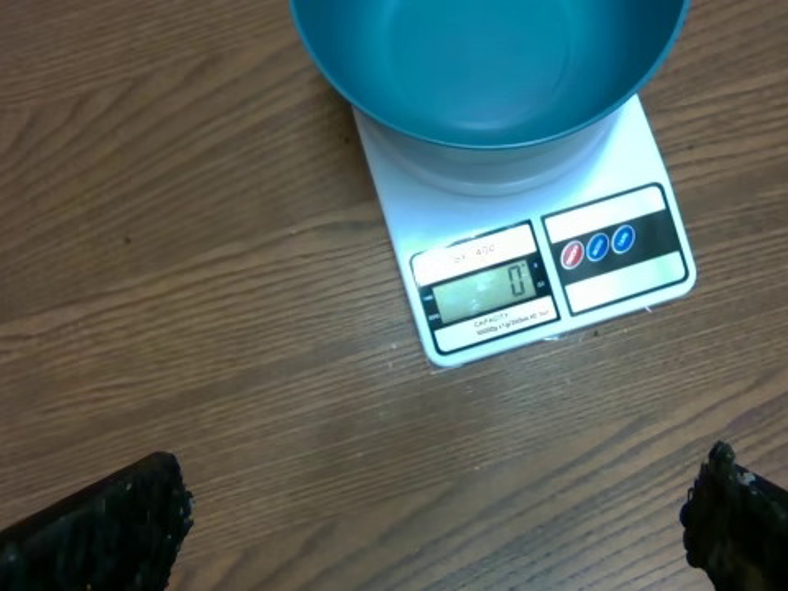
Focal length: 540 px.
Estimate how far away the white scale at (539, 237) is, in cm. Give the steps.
Actual size ≈ 15.1 cm
Edge pixels: (393, 243), (664, 164)
Size in the image = √((664 - 393)² + (243 - 164)²) = 282 px
Distance from the camera = focal length × actual size / size in the image = 540 × 15.1 / 282 = 28.9 cm
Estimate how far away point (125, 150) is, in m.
0.31
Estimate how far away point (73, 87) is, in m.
0.32
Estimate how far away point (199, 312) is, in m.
0.30
